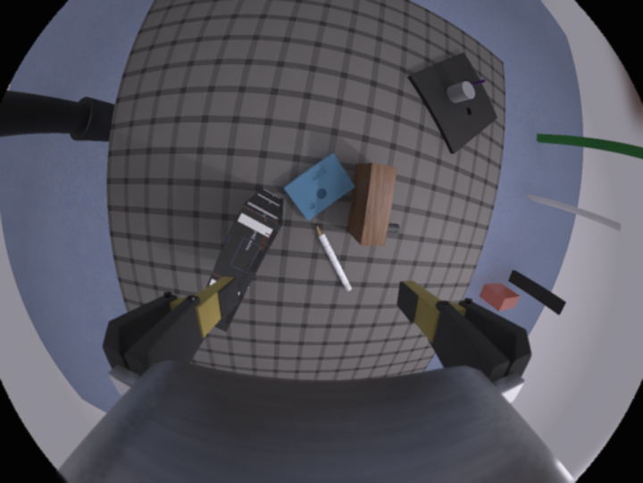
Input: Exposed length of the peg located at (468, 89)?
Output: 1.7 inches
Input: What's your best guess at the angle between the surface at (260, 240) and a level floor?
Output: 0 degrees
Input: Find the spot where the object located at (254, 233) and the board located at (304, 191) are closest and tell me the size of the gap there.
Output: 0.4 inches
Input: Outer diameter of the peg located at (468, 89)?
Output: 1.3 inches
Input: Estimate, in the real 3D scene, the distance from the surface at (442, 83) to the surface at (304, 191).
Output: 13.2 inches
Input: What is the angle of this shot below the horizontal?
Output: 69 degrees
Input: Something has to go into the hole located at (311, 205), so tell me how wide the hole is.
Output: 0.4 inches
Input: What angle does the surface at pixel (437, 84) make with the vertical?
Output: 90 degrees
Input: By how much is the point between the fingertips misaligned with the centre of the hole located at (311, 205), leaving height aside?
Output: 1.1 inches
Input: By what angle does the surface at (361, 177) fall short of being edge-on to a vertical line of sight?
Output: 0 degrees
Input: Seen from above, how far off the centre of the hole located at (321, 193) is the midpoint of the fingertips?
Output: 2.0 inches
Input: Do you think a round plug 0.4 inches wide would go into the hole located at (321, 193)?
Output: yes
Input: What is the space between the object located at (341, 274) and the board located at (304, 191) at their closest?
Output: 0.5 inches
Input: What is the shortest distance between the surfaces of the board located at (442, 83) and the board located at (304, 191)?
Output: 8.0 inches
